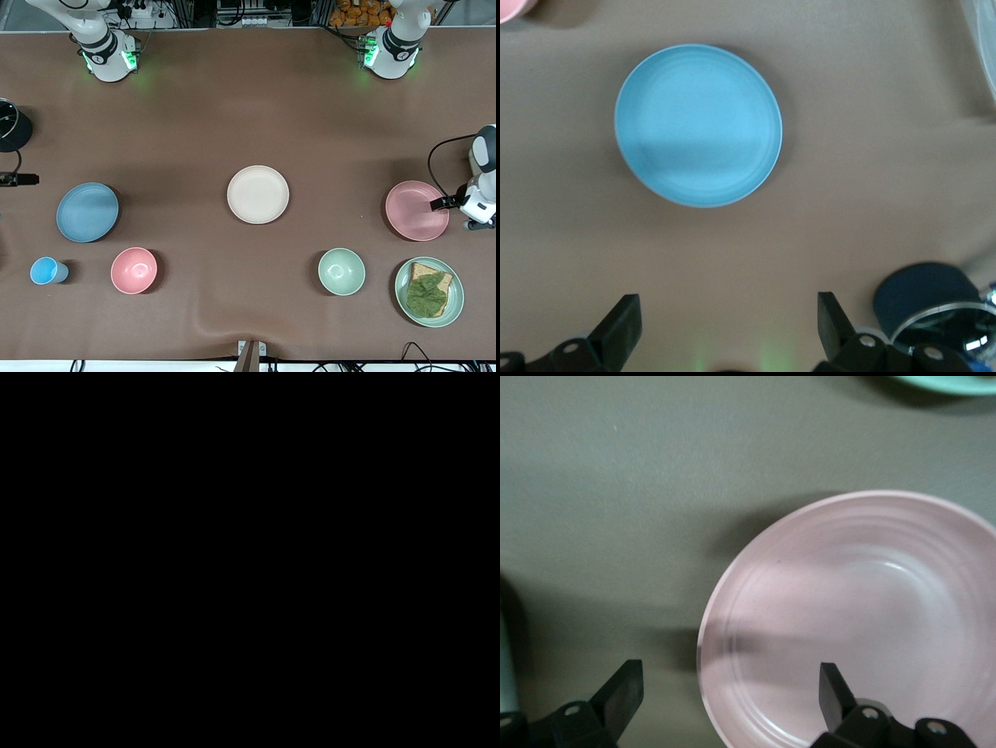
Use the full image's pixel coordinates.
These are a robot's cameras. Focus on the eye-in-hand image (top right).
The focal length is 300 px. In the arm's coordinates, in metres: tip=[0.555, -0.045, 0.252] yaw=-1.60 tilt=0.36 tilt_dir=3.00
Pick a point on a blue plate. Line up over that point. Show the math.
Blue plate: pixel (698, 124)
Going straight down, the gripper lands at: (747, 144)
Error right in the picture ≈ -0.061 m
Error up in the picture ≈ 0.026 m
Picture right, in the arm's axes = (cos(yaw), sin(yaw)) = (cos(-1.60), sin(-1.60)) = (-0.029, -1.000)
Picture up, in the arm's axes = (-sin(yaw), cos(yaw)) = (1.000, -0.029)
Move = error right × picture right + error up × picture up = -0.061 × (-0.029, -1.000) + 0.026 × (1.000, -0.029) = (0.028, 0.060) m
Target = tip + move = (0.555, -0.045) + (0.028, 0.060) = (0.583, 0.015) m
Length of the move = √(0.028² + 0.060²) = 0.066 m
Already lined up (within 0.02 m)? 0.066 ≥ 0.02, so no
